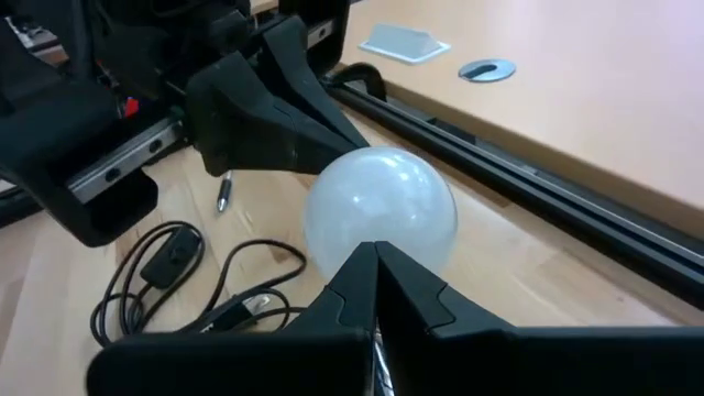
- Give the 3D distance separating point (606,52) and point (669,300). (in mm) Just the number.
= 387
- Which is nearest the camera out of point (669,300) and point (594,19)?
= point (669,300)
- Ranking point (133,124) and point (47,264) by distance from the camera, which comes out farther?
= point (47,264)
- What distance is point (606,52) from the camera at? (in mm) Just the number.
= 470
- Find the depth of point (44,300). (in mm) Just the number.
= 338
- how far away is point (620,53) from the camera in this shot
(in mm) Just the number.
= 460
